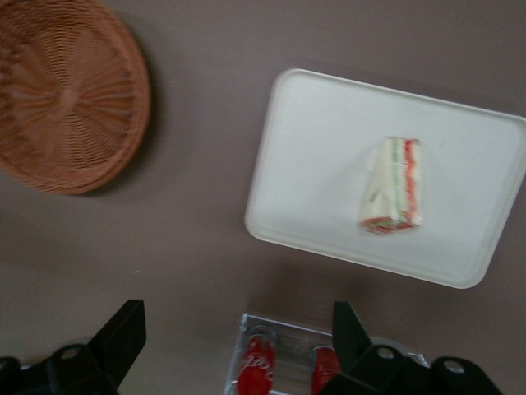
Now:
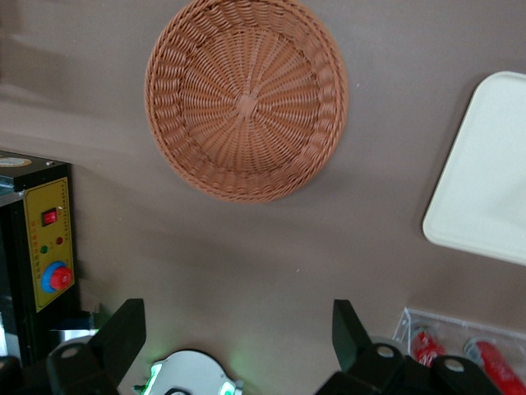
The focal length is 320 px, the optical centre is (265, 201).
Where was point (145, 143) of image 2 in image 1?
out of view
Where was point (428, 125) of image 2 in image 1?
[241, 120]
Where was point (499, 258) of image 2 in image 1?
[326, 256]
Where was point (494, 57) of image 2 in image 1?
[289, 57]
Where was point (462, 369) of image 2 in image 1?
on the gripper
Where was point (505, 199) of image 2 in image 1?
[322, 194]
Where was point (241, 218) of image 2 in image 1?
[77, 215]
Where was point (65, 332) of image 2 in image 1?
out of view
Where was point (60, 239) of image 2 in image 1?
out of view
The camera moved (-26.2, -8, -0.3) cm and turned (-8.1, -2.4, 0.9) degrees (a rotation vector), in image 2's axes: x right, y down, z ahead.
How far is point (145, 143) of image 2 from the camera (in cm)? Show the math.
Same point in image 1: out of view, so can't triangulate
Depth by eye ≈ 54.8 cm
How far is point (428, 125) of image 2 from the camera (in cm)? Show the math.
Same point in image 1: (241, 120)
Lens distortion: small
With the camera's turn undone = (241, 120) rotated by (8.1, 2.4, -0.9) degrees = (252, 70)
Shift in x = 252 - 428 = -176 px
Pixels from centre = 252 - 265 = -13 px
Depth = (focal length · move right - pixels from centre · move ahead) / shift = (320 · (-26.2) - (-13) · (-0.3)) / (-176) = (-8384 - 3.9) / (-176) = -8387.9 / (-176) = 47.7 cm
